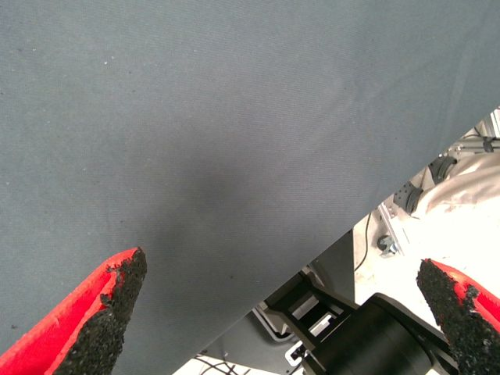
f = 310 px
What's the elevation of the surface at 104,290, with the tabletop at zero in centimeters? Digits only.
8.9

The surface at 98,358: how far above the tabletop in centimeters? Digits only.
9.8

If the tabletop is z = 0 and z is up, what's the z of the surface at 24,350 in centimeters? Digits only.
10.2

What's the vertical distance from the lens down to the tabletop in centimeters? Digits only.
16.9

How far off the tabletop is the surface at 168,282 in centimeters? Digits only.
0.0

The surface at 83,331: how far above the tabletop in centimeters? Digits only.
10.1

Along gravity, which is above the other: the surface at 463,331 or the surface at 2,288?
surface at 463,331

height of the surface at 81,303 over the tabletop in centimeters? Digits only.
9.1

